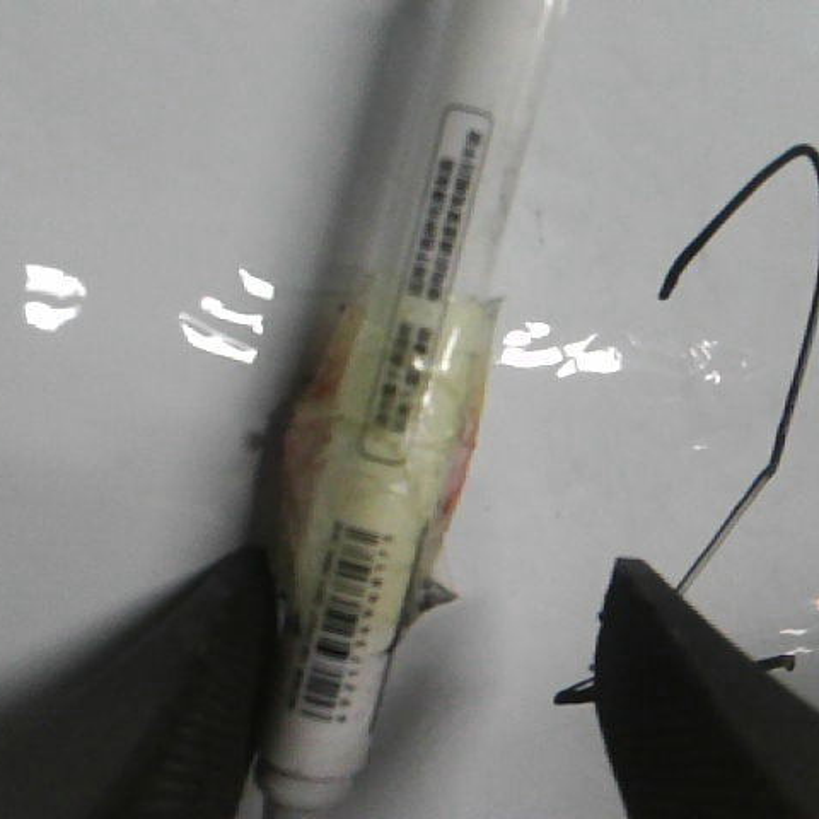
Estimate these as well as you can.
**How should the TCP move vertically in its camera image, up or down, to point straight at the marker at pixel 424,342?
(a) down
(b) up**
(b) up

